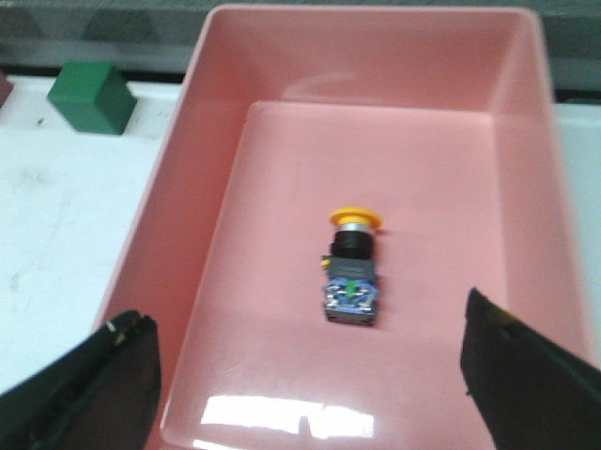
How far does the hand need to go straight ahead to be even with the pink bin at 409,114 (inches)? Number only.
12.6
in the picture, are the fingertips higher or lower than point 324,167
lower
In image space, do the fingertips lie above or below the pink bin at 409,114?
below
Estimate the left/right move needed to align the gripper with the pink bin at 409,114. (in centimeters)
9.4 to the right
